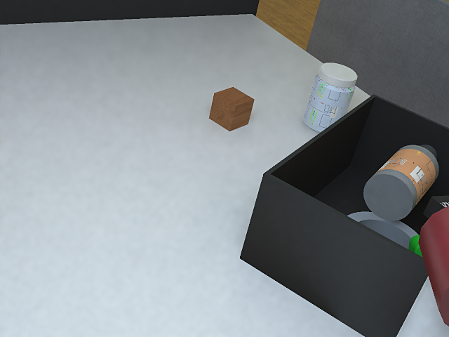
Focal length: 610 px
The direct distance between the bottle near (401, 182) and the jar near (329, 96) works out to 11.0 inches.
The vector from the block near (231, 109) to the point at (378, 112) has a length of 8.5 inches.
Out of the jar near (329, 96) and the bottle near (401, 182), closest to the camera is the bottle.
